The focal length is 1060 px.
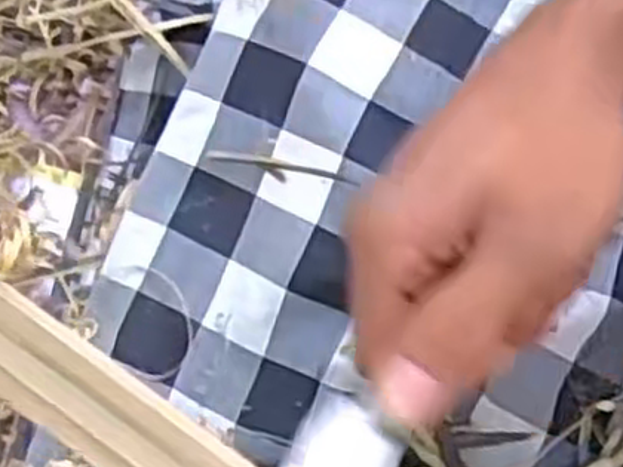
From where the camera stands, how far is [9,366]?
301mm

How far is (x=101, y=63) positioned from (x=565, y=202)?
33.0cm

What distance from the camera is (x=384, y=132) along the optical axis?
1.420 feet

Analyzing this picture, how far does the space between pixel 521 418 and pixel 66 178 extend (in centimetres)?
25.9

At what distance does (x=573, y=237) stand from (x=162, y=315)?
0.624 feet

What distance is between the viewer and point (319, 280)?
0.430m

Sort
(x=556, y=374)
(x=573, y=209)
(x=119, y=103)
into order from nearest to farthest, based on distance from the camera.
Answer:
(x=573, y=209), (x=556, y=374), (x=119, y=103)

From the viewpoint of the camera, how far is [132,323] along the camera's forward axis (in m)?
0.431

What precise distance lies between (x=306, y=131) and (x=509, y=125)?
13.8 centimetres

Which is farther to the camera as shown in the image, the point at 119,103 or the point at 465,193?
the point at 119,103

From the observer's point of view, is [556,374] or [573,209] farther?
[556,374]

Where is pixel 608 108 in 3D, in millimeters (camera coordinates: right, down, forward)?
(86, -36, 313)

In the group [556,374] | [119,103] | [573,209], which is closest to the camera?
[573,209]

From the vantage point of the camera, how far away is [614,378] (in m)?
0.429

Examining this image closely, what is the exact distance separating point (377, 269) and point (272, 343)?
0.414 feet

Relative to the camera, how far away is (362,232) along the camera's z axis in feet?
1.046

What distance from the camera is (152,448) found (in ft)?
0.973

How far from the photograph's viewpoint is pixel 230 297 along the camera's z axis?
1.441 feet

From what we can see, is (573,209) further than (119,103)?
No

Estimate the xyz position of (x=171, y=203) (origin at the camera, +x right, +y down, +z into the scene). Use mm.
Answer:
(-59, -13, 444)

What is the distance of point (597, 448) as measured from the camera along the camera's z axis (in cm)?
42.8

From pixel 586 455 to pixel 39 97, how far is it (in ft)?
1.070

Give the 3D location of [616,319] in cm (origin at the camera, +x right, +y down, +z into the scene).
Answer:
(11.7, 3.3, 41.9)
